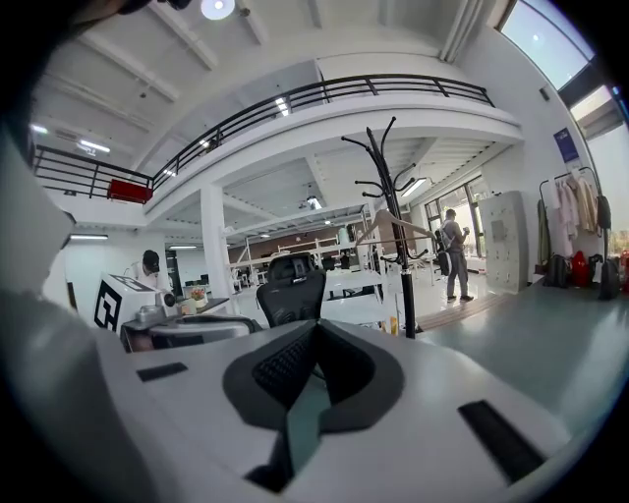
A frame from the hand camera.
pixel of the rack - (398,235)
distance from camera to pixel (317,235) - 533 cm
